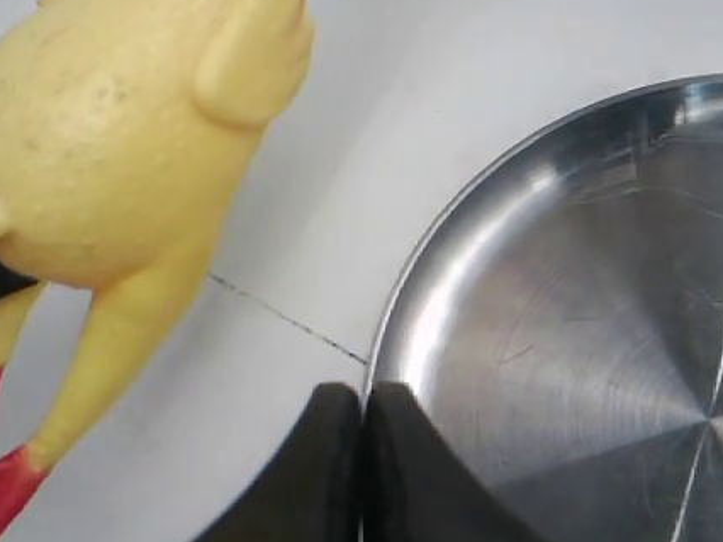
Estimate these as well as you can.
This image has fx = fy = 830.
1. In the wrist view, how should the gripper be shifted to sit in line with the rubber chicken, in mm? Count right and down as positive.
(-63, -26)
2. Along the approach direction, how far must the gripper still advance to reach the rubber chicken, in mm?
105
